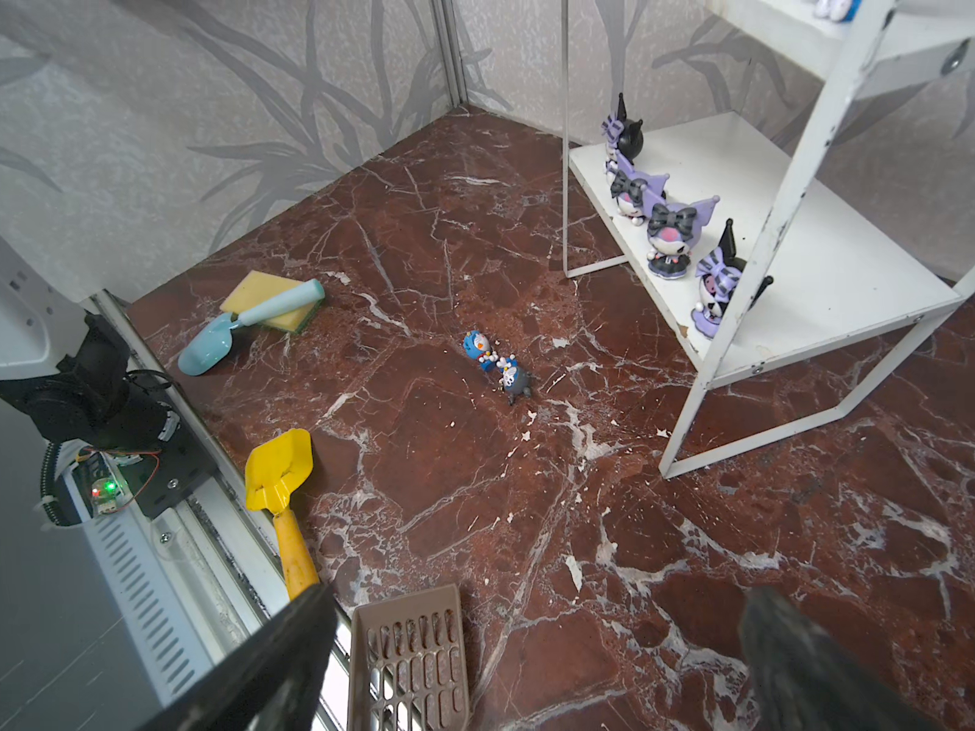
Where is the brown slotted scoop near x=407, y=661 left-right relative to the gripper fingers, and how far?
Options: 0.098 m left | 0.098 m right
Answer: 0.098 m left
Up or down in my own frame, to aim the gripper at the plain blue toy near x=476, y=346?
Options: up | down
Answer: down
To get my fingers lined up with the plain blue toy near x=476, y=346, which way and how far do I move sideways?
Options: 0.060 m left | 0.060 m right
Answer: 0.060 m left
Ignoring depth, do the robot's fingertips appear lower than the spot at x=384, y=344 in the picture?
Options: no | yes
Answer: yes
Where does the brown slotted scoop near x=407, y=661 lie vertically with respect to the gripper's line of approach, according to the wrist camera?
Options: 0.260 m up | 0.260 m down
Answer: 0.260 m down
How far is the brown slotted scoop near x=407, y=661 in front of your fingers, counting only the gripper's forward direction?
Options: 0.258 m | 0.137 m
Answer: 0.137 m
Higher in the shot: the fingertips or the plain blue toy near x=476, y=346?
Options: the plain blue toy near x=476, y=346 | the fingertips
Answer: the plain blue toy near x=476, y=346
